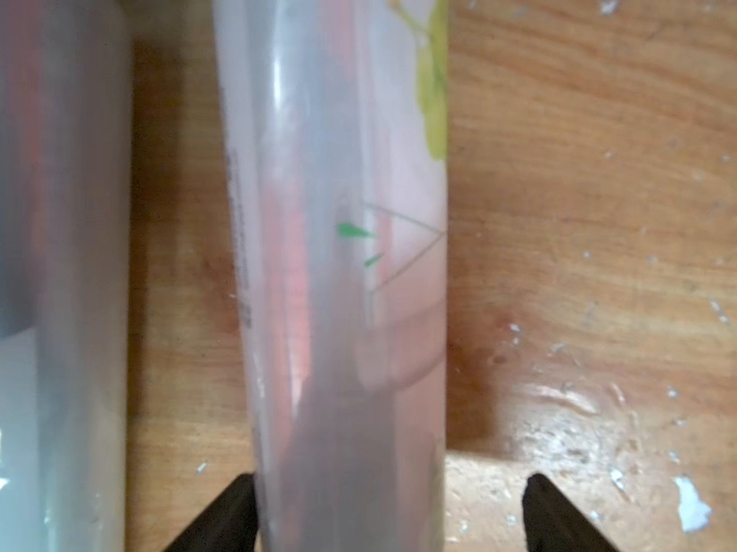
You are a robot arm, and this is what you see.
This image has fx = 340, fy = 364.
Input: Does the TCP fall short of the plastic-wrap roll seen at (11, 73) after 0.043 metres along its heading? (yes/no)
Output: No.
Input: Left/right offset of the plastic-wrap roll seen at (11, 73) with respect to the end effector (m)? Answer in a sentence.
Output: In the left-right direction, the plastic-wrap roll seen at (11, 73) is displaced from the claw by 0.075 metres left.
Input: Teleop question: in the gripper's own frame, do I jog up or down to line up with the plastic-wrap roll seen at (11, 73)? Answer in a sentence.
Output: In the end effector's frame, the vertical direction toward the plastic-wrap roll seen at (11, 73) is up.
